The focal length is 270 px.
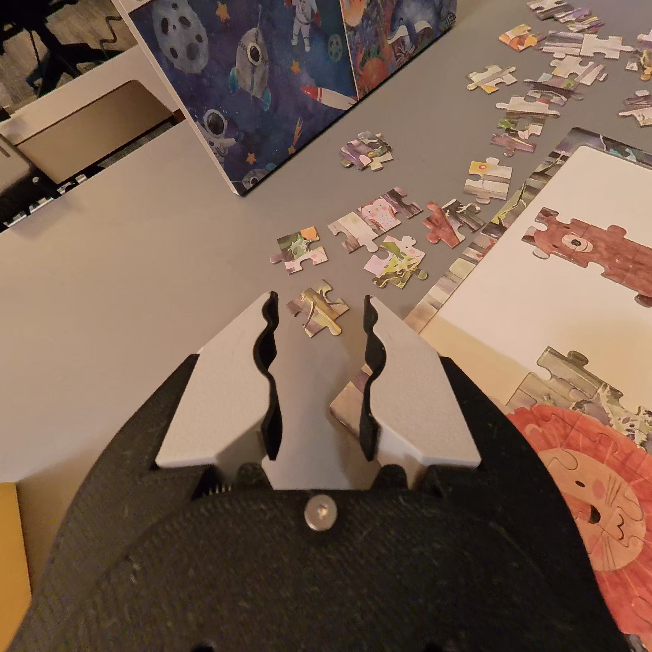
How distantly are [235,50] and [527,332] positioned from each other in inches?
10.46

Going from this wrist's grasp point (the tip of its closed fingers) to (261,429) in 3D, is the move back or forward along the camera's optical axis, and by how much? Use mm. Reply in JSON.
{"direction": "back", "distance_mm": 83}

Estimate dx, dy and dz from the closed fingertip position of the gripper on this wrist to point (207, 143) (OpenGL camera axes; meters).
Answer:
(-0.086, 0.118, -0.046)

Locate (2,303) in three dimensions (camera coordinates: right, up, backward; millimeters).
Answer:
(-262, 18, -221)

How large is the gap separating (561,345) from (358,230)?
0.15 meters

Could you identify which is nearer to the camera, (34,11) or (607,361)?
(607,361)

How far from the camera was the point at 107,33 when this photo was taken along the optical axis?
5.918ft

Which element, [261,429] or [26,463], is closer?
[261,429]

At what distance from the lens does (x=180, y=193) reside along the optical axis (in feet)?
0.81

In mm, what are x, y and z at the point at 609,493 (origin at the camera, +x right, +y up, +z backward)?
(143, -85, -138)

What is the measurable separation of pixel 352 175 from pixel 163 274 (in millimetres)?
176

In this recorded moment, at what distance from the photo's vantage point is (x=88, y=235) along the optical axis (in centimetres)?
23.9

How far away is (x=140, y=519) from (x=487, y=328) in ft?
0.62

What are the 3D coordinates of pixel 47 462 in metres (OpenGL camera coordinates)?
(-0.176, -0.086, -0.173)

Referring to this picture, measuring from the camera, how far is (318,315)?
0.19 meters

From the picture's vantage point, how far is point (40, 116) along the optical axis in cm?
31.0

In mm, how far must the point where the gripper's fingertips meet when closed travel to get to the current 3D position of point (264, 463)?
101

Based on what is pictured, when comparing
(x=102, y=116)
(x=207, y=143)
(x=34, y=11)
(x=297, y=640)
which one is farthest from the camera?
(x=34, y=11)

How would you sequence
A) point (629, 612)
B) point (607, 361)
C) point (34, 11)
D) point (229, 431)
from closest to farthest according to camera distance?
point (229, 431), point (629, 612), point (607, 361), point (34, 11)

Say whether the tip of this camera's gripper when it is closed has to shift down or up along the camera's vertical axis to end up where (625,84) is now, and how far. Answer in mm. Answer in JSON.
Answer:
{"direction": "up", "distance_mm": 193}

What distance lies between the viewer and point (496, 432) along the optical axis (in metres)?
0.07

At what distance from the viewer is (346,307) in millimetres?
190

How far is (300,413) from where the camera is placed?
0.17 meters

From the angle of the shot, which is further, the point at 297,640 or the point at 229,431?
the point at 229,431

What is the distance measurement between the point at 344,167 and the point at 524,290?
0.17 m

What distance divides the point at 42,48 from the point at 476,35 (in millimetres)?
2555

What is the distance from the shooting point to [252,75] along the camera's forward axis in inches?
7.74
